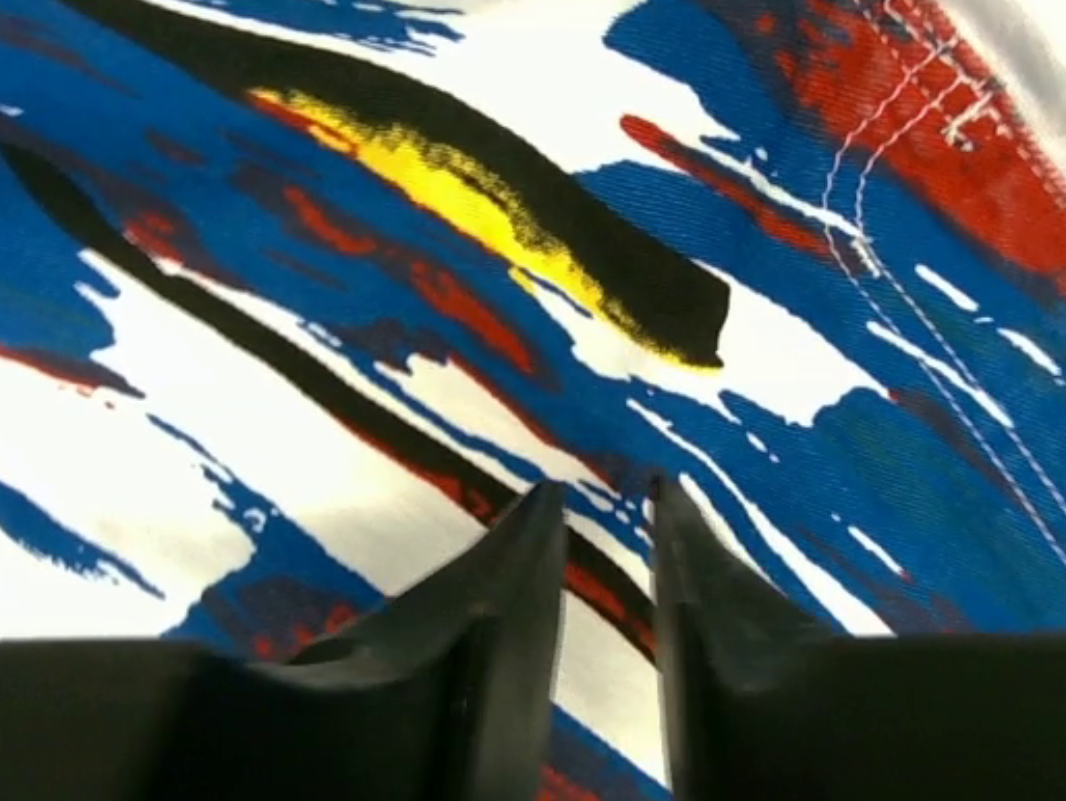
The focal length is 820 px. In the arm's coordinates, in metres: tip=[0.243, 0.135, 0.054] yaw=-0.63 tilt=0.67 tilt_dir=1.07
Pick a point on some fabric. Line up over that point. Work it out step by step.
Fabric: pixel (855, 208)
Going straight down, the gripper lands at: (620, 467)
Gap right in the picture ≈ 0.042 m
Gap up in the picture ≈ 0.051 m
Picture right, in the arm's axes = (cos(yaw), sin(yaw)) = (cos(-0.63), sin(-0.63)) = (0.808, -0.589)
Picture up, in the arm's axes = (-sin(yaw), cos(yaw)) = (0.589, 0.808)
Move = gap right × picture right + gap up × picture up = 0.042 × (0.808, -0.589) + 0.051 × (0.589, 0.808) = (0.064, 0.016) m
Goal = tip + move = (0.243, 0.135) + (0.064, 0.016) = (0.307, 0.151) m
Distance to move = √(0.064² + 0.016²) = 0.066 m
Lined up before the move (within 0.02 m)? 0.066 ≥ 0.02, so no
